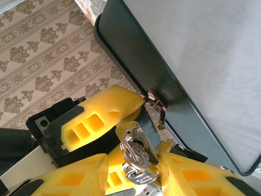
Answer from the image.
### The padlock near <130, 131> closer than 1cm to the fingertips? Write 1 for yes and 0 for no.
0

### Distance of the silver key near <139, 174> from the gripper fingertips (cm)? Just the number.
1.1

